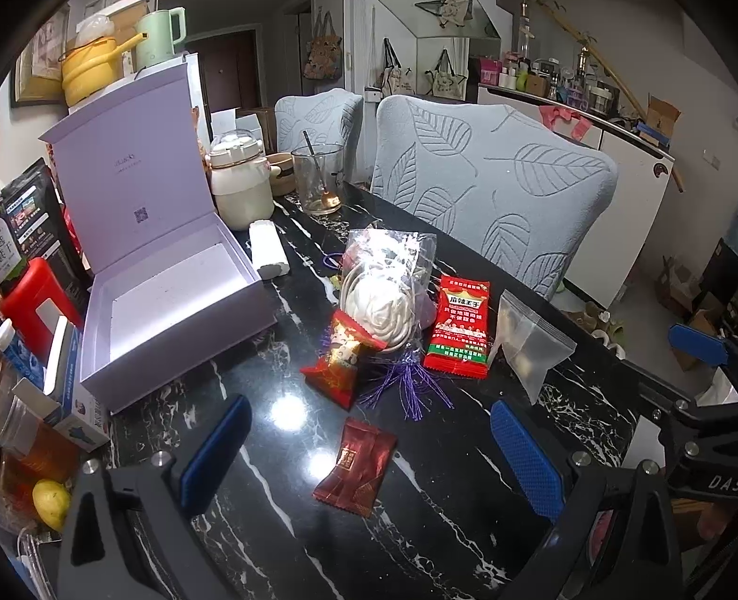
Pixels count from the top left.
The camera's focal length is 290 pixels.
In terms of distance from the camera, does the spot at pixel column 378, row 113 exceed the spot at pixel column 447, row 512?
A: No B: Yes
B
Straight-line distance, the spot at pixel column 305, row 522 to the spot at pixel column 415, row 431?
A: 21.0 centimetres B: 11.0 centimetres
B
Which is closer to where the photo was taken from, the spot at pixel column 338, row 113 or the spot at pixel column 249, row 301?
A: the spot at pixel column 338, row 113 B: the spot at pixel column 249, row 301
B
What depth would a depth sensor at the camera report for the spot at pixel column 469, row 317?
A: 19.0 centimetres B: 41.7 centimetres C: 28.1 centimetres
C
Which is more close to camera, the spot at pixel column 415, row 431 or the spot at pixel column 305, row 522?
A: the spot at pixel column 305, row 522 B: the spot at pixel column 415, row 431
A
